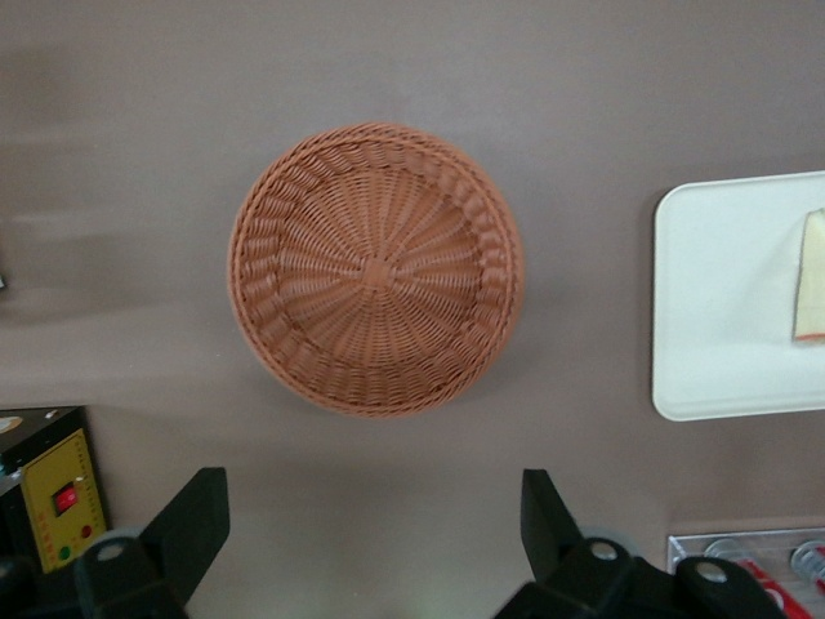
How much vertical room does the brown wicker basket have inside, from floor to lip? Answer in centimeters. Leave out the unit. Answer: 4.6
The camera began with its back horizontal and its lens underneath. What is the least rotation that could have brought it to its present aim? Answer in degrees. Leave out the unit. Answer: 12
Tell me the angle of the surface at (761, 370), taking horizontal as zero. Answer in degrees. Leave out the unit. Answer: 1
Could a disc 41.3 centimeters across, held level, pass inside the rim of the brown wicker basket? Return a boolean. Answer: False
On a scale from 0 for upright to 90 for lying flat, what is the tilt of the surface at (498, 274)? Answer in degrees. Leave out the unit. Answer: 28
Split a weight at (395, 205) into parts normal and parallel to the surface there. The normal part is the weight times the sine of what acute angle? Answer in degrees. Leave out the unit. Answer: 87
